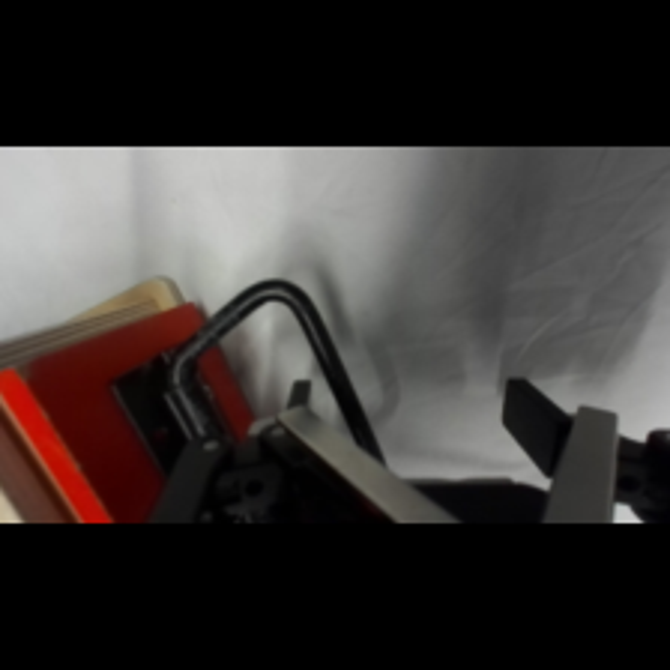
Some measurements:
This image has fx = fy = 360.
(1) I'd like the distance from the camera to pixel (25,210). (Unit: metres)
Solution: 0.184 m
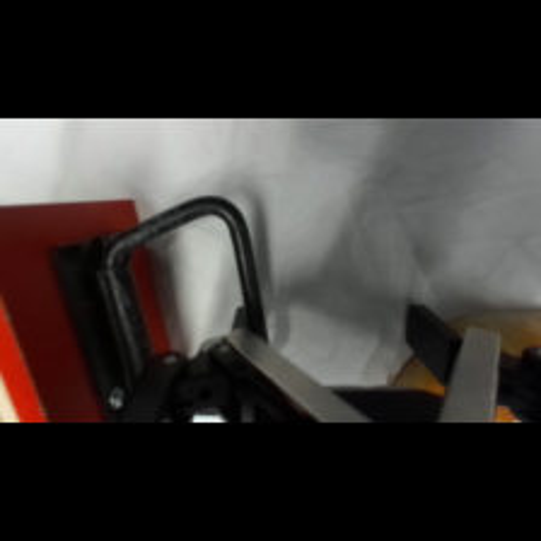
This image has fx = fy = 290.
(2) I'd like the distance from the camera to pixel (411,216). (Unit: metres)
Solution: 0.143 m
